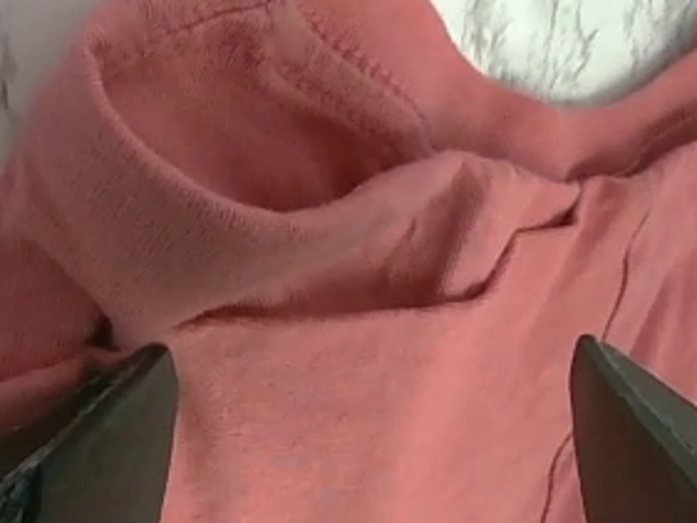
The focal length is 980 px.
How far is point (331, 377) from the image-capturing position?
168 millimetres

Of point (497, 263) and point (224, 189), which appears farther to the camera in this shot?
point (497, 263)

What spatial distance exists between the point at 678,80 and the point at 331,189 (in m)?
0.126

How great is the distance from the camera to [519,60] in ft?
0.674

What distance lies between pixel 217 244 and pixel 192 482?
47mm

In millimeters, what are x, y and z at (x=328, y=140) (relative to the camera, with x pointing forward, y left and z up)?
(157, 3, 20)

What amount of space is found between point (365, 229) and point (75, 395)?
5.5cm

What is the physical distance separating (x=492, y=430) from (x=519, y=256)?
1.91 inches

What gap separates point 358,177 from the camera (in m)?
0.163

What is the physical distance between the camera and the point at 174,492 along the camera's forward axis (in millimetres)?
157

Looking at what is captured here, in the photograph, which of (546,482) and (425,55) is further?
(546,482)

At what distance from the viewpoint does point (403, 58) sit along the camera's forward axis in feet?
0.526

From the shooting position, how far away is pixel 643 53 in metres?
0.244

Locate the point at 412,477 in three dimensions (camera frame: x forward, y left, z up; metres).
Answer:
(0.198, -0.013, -0.044)

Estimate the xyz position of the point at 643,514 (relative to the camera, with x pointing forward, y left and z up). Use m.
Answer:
(0.108, -0.033, -0.028)

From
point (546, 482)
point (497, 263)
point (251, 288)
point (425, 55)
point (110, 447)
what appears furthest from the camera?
point (546, 482)

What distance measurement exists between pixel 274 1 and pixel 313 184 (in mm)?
31

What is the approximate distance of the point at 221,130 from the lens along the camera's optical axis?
14.5 cm

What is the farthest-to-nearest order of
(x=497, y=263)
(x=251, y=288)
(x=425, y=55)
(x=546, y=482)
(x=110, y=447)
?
1. (x=546, y=482)
2. (x=497, y=263)
3. (x=425, y=55)
4. (x=251, y=288)
5. (x=110, y=447)

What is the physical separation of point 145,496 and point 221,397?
0.086 ft

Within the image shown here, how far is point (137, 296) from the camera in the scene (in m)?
0.132

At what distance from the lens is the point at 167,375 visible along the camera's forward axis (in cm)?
14.4

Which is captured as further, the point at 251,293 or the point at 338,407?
the point at 338,407
